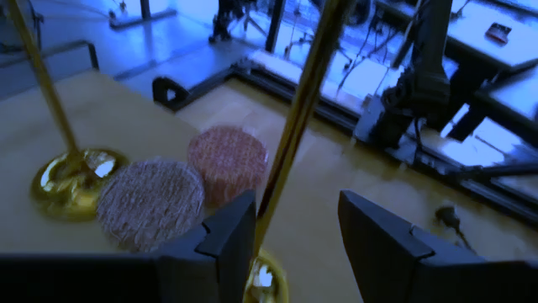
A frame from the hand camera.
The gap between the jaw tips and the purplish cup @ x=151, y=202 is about 0.10 m.
